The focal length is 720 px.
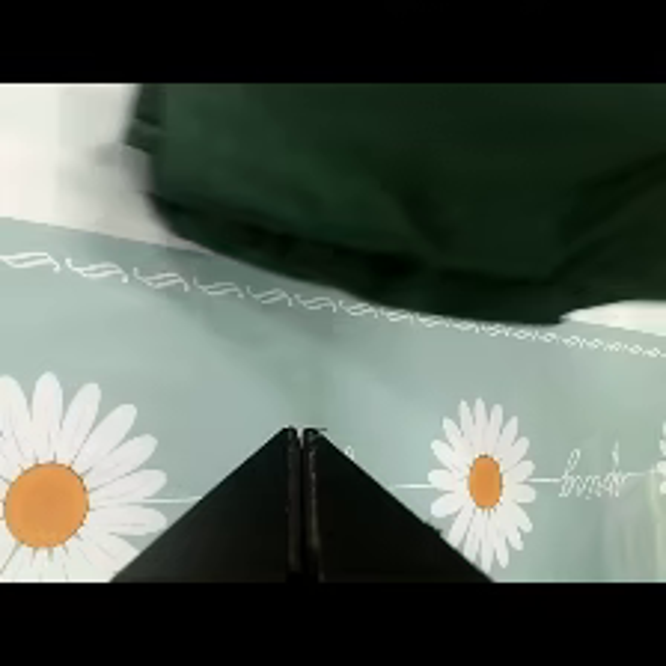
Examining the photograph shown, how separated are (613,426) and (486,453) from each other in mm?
175

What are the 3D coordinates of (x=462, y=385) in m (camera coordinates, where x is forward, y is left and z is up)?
(0.504, -0.107, -0.029)

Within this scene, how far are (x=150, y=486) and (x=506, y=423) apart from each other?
286 mm

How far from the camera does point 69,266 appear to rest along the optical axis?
34.3 centimetres

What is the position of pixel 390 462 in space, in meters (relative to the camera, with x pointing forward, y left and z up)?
(0.452, -0.051, -0.075)

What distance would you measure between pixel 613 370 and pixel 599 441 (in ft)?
0.23

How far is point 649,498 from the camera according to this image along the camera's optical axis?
0.64m

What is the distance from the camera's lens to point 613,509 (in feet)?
1.97

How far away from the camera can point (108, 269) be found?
355 mm

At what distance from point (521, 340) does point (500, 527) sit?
0.14 metres

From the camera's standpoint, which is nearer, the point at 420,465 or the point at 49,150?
the point at 49,150

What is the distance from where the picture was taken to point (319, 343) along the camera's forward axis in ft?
1.41

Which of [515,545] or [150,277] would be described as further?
[515,545]

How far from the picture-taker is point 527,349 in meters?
0.56

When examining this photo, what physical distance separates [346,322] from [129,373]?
14.8 cm

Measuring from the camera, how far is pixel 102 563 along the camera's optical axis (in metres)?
0.33

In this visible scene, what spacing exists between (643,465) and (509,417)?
0.19 m

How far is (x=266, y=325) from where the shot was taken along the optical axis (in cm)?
40.8

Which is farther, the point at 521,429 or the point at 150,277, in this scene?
the point at 521,429

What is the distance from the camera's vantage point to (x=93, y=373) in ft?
1.12

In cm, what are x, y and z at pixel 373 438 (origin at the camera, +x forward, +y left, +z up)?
(44.6, -3.9, -5.9)
